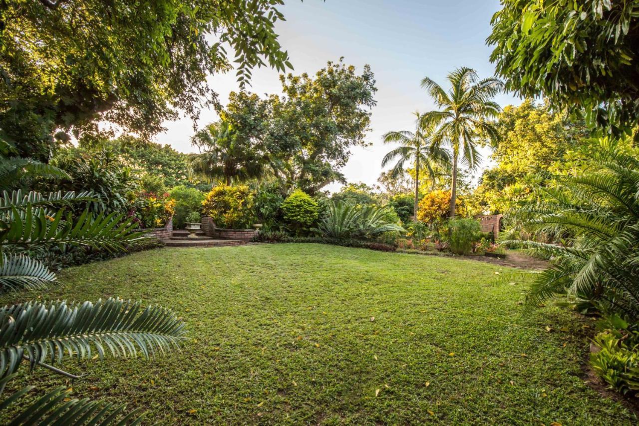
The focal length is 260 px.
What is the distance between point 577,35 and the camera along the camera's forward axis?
76.7 inches

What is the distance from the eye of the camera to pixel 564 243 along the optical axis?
348 centimetres

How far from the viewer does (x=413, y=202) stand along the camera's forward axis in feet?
67.9

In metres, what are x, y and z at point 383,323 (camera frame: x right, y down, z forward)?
(0.71, 1.23, 2.85)

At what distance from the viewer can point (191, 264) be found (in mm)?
5133

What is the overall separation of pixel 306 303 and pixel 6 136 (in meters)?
5.79

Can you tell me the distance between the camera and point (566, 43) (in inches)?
72.3

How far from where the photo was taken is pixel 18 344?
3.11ft

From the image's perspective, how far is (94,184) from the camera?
5578 mm

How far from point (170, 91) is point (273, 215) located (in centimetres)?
498

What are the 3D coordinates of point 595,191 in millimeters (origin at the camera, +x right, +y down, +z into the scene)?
(2932, -228, 2723)

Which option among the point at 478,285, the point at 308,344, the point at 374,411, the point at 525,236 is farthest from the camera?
the point at 525,236

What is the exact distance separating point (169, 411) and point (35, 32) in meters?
7.53

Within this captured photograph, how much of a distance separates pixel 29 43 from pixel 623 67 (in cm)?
953

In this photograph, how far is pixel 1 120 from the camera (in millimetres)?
4469

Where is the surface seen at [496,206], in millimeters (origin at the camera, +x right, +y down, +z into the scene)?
(9409, -344, 13578)

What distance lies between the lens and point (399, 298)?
11.8 feet

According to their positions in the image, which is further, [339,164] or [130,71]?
[339,164]

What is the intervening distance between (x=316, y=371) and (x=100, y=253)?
5506 millimetres

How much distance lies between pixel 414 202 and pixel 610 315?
713 inches

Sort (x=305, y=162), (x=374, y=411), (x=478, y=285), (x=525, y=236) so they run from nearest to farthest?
(x=374, y=411), (x=478, y=285), (x=525, y=236), (x=305, y=162)

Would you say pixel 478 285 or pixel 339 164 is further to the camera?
pixel 339 164

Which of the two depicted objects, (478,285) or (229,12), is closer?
(229,12)
